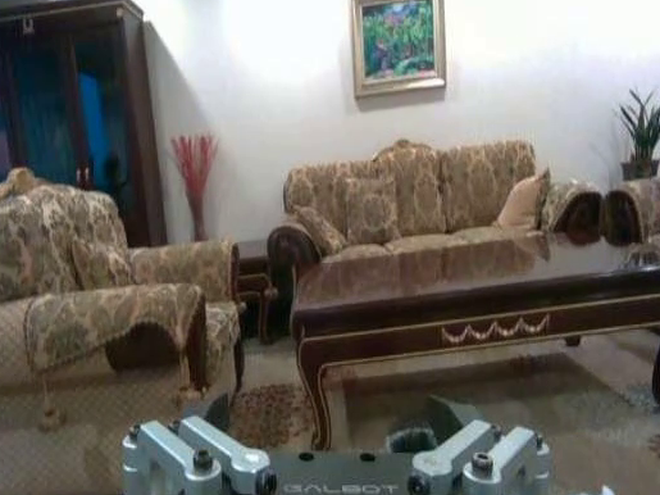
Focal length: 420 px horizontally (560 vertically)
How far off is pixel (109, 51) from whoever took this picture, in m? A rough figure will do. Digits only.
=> 3.17
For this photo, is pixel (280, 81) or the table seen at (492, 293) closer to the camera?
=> table seen at (492, 293)
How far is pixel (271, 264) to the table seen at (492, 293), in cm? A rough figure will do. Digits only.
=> 156
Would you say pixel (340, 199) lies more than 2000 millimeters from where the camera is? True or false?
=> true
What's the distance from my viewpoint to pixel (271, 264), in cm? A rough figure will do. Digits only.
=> 285
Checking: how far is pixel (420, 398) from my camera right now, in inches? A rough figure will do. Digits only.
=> 84
